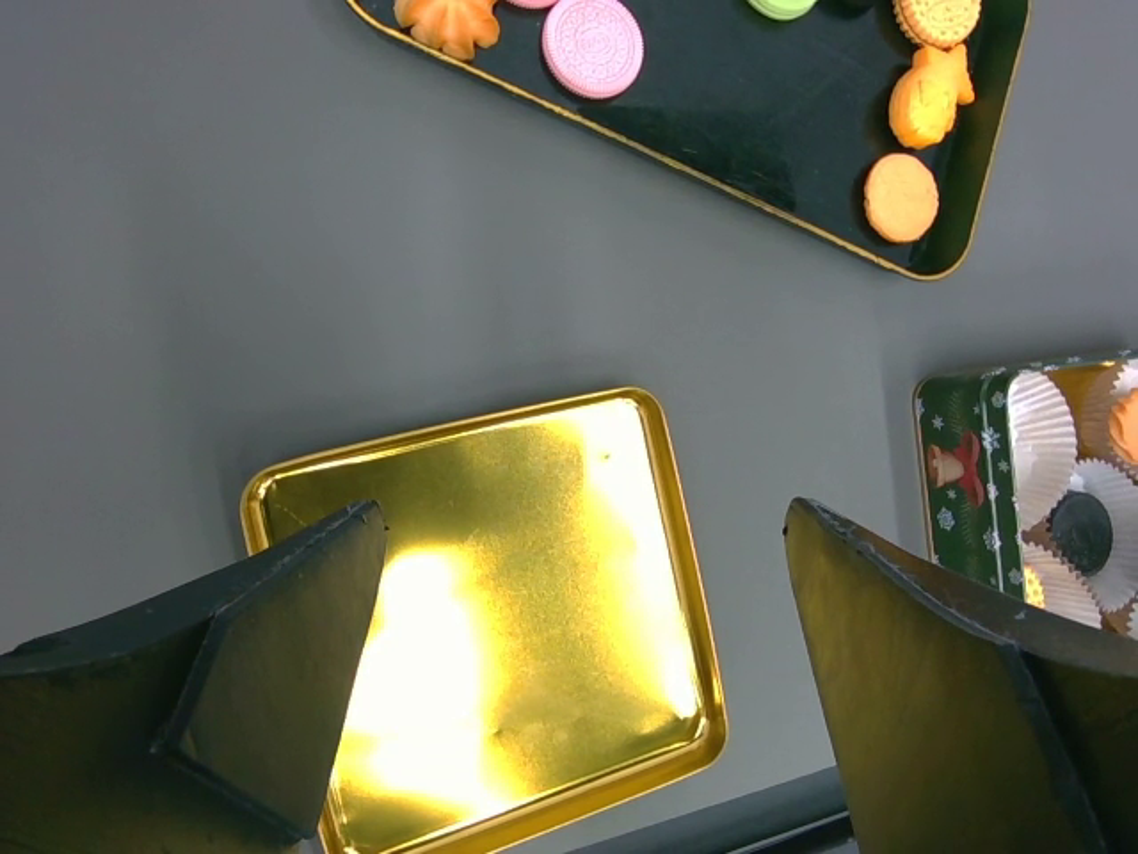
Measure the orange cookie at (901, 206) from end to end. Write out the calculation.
Actual size ≈ 4.4 cm
Edge pixels: (901, 153), (901, 242)
Apparent size = 242 - 153 = 89 px
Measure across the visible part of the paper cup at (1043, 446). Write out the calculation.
Actual size ≈ 7.1 cm
Edge pixels: (1038, 371), (1048, 513)
Apparent size = √((1048 - 1038)² + (513 - 371)²) = 142 px
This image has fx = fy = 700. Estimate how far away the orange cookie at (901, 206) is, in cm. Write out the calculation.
Distance = focal length · actual size / apparent size = 700 · 4.4 / 89 = 34.6 cm
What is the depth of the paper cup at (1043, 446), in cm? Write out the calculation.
Distance = focal length · actual size / apparent size = 700 · 7.1 / 142 = 35.0 cm
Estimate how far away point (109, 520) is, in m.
0.253
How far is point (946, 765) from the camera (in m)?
0.083
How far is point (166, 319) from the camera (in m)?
0.258
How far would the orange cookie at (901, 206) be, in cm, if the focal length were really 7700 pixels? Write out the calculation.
Distance = focal length · actual size / apparent size = 7700 · 4.4 / 89 = 380.7 cm
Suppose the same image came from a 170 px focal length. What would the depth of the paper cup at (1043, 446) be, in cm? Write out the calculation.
Distance = focal length · actual size / apparent size = 170 · 7.1 / 142 = 8.5 cm
